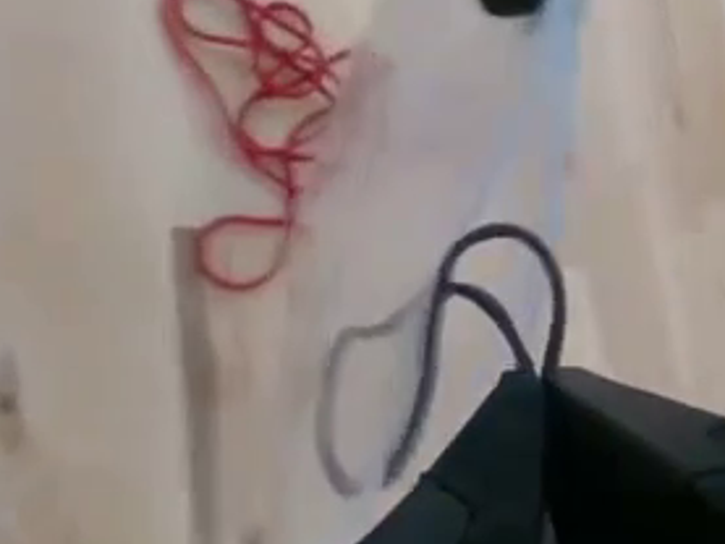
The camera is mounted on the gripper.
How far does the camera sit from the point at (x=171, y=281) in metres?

0.288

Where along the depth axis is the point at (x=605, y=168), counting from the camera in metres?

0.383

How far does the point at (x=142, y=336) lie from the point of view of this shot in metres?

0.279

